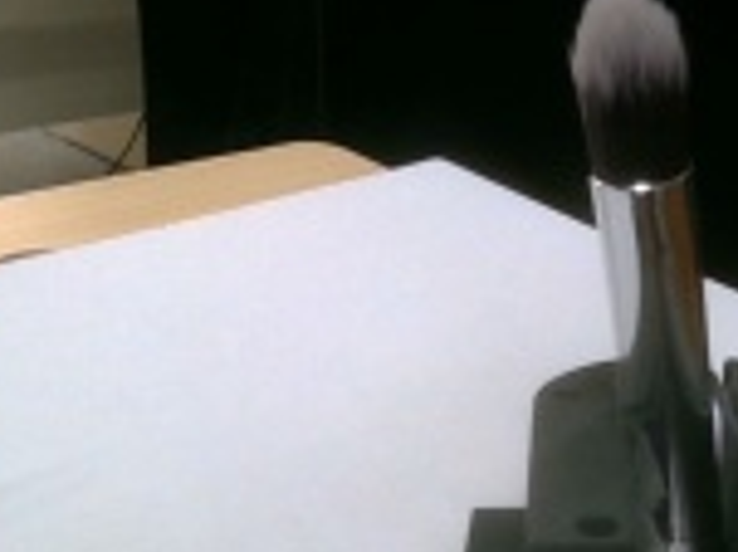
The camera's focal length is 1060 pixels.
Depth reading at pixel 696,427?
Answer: ~9 cm.
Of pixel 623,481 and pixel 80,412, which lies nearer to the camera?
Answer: Pixel 623,481.
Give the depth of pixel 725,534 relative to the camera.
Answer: ~9 cm.
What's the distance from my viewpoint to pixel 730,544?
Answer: ~8 cm.
